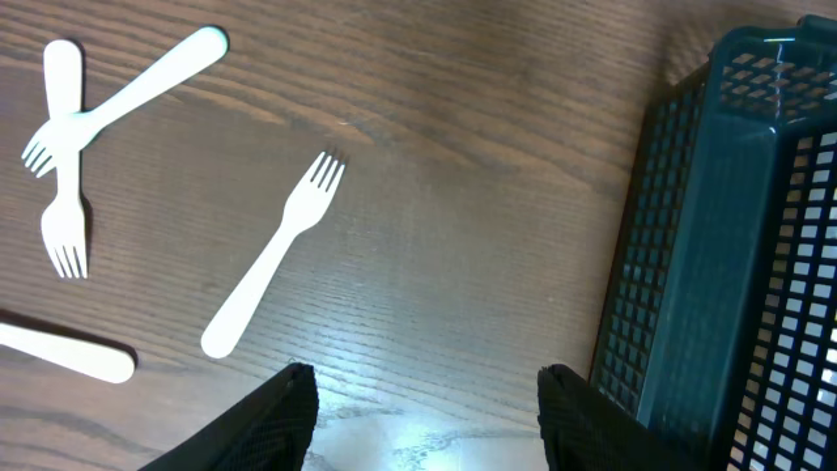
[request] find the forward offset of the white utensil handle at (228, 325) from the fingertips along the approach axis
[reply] 6.6 inches
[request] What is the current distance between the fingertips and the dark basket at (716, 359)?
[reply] 12.3 inches
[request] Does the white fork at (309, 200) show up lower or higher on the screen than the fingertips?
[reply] Higher
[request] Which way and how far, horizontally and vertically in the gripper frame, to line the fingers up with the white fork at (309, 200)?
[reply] Left by 3.0 inches, then down by 1.4 inches
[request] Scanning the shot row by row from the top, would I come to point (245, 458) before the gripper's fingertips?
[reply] No
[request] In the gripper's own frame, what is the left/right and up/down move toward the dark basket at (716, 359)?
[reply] Right by 8.6 inches, then down by 5.7 inches
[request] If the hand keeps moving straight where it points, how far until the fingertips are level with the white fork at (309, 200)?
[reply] 8.0 inches
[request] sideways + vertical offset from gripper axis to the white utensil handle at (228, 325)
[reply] Left by 5.3 inches, then down by 4.5 inches
